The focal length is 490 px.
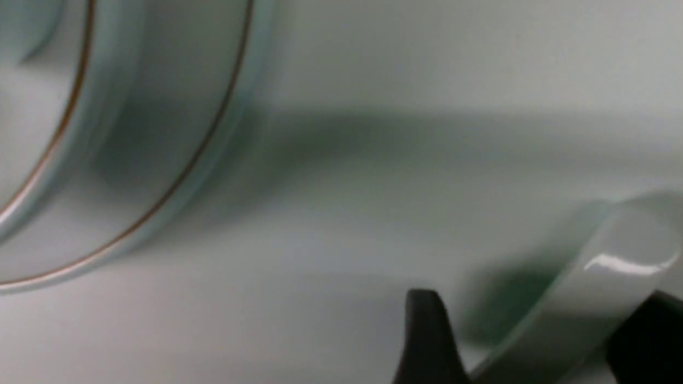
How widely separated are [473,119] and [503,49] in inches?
0.62

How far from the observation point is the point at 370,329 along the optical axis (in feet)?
0.405

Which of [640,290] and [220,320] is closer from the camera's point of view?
[640,290]

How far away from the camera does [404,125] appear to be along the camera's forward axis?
113mm

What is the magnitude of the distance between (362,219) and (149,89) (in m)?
0.059

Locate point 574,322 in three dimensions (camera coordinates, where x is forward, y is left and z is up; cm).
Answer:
(10.7, -5.1, -2.8)

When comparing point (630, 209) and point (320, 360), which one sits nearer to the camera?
point (630, 209)

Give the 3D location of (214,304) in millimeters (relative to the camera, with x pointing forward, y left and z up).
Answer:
(131, 33, -30)

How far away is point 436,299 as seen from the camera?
4.12 inches

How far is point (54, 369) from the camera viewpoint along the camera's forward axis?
0.474 feet

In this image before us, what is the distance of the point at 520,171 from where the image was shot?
0.358ft

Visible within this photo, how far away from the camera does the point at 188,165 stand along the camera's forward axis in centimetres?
12.3

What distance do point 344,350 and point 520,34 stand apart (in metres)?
0.085

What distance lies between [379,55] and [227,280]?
0.223ft

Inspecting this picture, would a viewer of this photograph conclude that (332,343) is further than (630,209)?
Yes

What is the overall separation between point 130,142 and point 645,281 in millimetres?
122

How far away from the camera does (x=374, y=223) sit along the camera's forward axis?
118 mm

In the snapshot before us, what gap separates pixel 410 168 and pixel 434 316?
1.38 inches

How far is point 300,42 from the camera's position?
114mm

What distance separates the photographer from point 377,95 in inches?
4.43

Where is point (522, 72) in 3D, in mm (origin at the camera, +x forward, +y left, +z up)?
(105, -39, 26)
